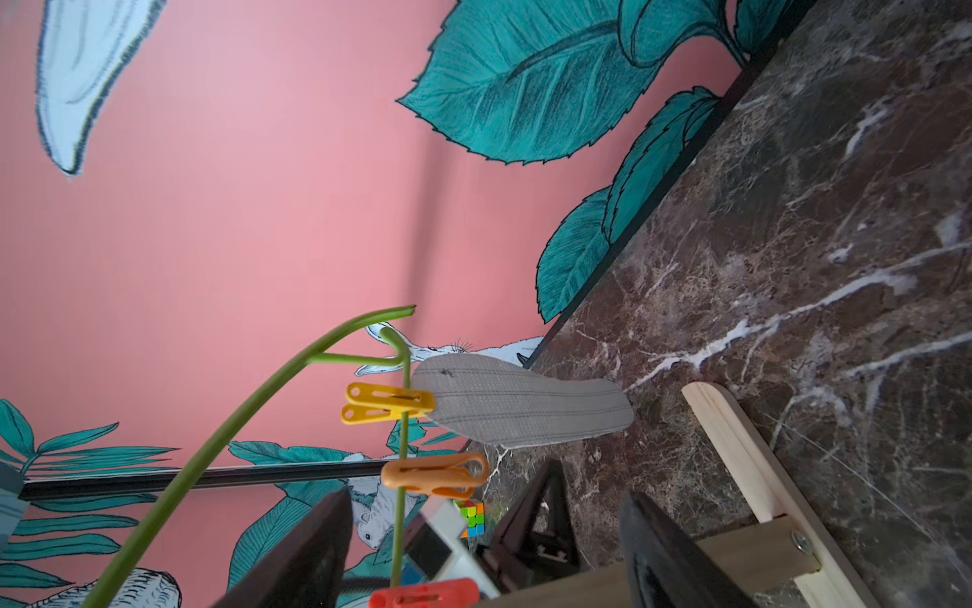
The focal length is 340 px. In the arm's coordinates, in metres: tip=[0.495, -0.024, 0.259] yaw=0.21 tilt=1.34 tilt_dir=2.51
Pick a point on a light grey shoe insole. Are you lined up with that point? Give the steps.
Light grey shoe insole: at (504, 406)
Spot straight below the gripper: (942, 484)
Offset right in the picture ≈ -0.145 m
Offset up in the picture ≈ 0.041 m
Picture right, in the arm's axes = (cos(yaw), sin(yaw)) = (cos(0.21), sin(0.21)) = (0.978, 0.208)
Picture up, in the arm's axes = (-sin(yaw), cos(yaw)) = (-0.208, 0.978)
Move = offset right × picture right + offset up × picture up = -0.145 × (0.978, 0.208) + 0.041 × (-0.208, 0.978) = (-0.150, 0.010) m
Goal = tip + move = (0.495, -0.024) + (-0.150, 0.010) = (0.345, -0.014) m
Length of the move = √((-0.150)² + 0.010²) = 0.150 m
Lined up (within 0.02 m)? 0.150 ≥ 0.02, so no
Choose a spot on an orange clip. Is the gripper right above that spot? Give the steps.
Orange clip: at (440, 476)
Spot straight below the gripper: (942, 484)
Offset right in the picture ≈ -0.108 m
Offset up in the picture ≈ 0.000 m
Picture right, in the arm's axes = (cos(yaw), sin(yaw)) = (cos(0.21), sin(0.21)) = (0.978, 0.208)
Picture up, in the arm's axes = (-sin(yaw), cos(yaw)) = (-0.208, 0.978)
Move = offset right × picture right + offset up × picture up = -0.108 × (0.978, 0.208) + 0.000 × (-0.208, 0.978) = (-0.106, -0.022) m
Goal = tip + move = (0.495, -0.024) + (-0.106, -0.022) = (0.389, -0.046) m
Length of the move = √((-0.106)² + (-0.022)²) = 0.108 m
Lined up (within 0.02 m)? 0.108 ≥ 0.02, so no
